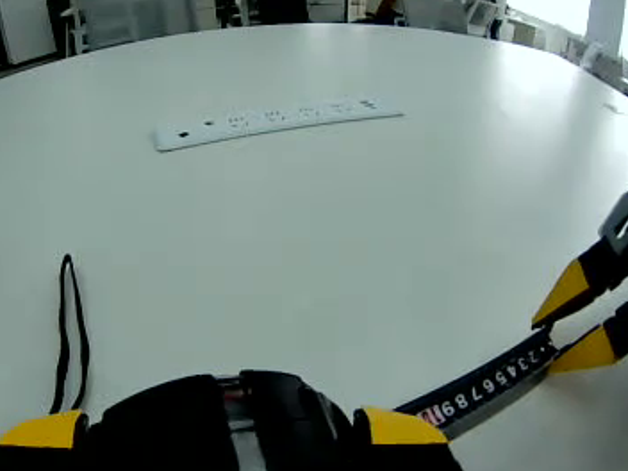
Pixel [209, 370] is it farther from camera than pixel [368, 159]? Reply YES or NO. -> NO.
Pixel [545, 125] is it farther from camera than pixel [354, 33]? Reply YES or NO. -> NO.
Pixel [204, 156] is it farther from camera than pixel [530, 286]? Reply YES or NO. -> YES.
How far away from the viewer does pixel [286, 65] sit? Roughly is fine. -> Close to 58 centimeters.
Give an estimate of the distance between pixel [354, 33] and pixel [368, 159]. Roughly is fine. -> It comes to 67 centimeters.
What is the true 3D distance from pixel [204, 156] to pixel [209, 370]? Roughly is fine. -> Roughly 22 centimeters.
